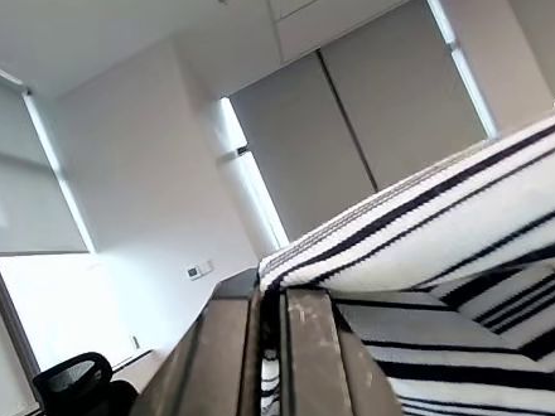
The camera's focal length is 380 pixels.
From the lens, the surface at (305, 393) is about 5.7 centimeters away.
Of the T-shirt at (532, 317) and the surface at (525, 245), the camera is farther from the T-shirt at (532, 317).
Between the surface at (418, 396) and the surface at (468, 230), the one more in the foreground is the surface at (468, 230).
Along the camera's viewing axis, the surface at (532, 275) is 10.2 centimeters out.
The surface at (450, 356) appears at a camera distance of 10.5 centimeters.
